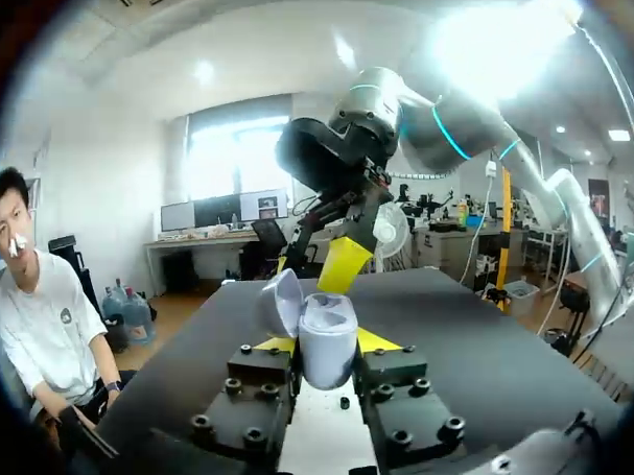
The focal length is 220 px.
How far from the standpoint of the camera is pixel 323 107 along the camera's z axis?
2.606 metres

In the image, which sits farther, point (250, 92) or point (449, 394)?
point (250, 92)

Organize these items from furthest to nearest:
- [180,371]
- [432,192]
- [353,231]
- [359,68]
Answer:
[432,192]
[359,68]
[180,371]
[353,231]

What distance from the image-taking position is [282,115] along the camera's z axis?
2.645 meters

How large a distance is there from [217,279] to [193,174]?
1.580 meters

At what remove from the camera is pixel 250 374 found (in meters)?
0.069

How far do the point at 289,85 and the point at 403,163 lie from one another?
1.823 m

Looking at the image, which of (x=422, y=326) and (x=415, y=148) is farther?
(x=422, y=326)

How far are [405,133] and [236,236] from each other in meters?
2.026

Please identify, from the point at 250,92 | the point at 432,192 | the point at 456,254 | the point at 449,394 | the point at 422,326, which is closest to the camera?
the point at 449,394

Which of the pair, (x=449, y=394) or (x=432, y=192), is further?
(x=432, y=192)

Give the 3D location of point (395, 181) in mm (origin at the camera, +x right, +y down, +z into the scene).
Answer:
(1013, -743, 2675)

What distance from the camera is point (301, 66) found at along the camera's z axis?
6.341 ft

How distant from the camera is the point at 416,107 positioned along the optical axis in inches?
10.25

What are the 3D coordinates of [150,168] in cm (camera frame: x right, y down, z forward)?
(-224.7, -95.0, 223.6)

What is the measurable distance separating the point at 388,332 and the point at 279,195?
2.339m

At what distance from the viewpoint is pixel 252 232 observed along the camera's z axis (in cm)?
220.0

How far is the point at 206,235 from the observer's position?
7.135 ft

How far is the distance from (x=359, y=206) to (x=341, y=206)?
0.072m

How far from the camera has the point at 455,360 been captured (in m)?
0.232

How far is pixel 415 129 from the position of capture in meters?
0.268

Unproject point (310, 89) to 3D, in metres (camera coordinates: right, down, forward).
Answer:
(-0.104, -1.985, 2.456)

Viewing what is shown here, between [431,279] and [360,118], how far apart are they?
1.660ft
